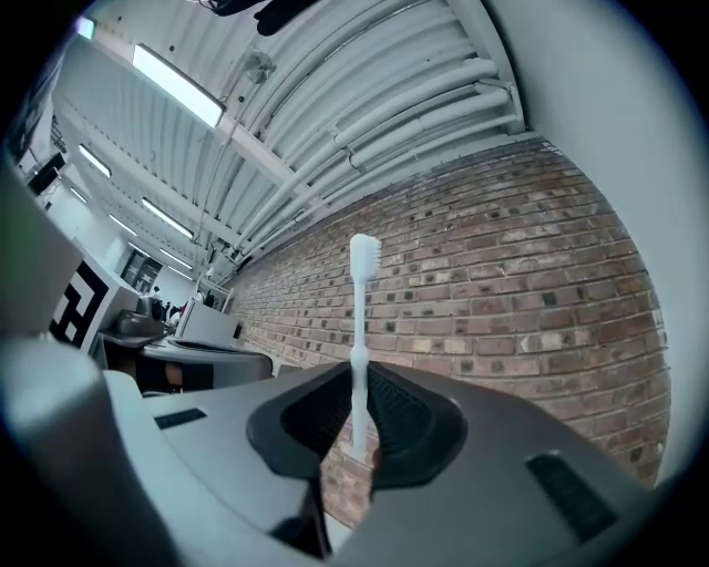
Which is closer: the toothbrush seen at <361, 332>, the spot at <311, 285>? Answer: That's the toothbrush seen at <361, 332>.
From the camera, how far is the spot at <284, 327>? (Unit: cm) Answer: 102.7 cm, roughly.
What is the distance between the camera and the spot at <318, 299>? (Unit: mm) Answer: 928 mm.
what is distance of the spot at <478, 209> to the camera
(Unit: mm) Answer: Estimated at 570 mm.
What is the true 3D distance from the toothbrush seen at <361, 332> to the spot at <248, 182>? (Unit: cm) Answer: ~228.7 cm
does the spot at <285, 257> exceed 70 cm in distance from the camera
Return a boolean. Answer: True
